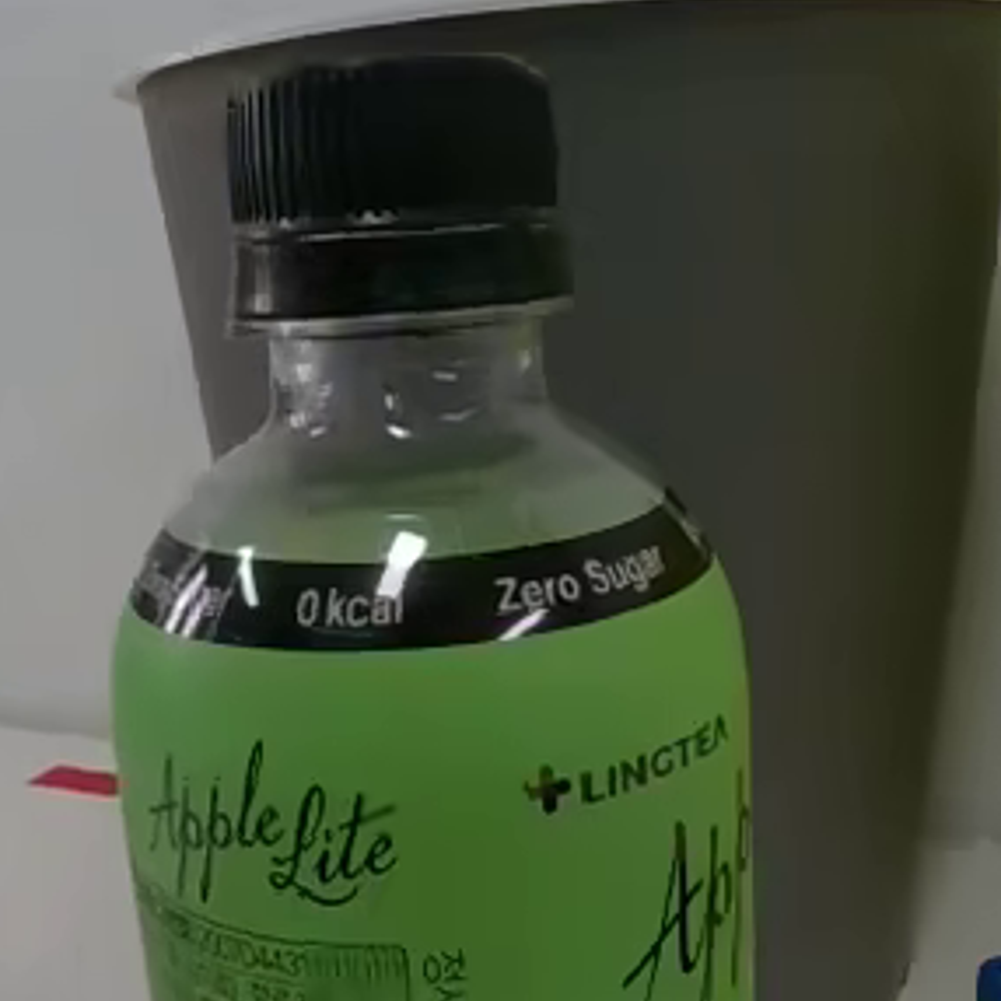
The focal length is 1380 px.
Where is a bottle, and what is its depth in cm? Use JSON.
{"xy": [435, 771], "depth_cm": 10.8}
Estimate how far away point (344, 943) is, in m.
0.11
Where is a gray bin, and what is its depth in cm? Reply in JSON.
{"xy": [785, 267], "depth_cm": 24.3}
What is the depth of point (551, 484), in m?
0.12
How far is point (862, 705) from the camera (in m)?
0.29
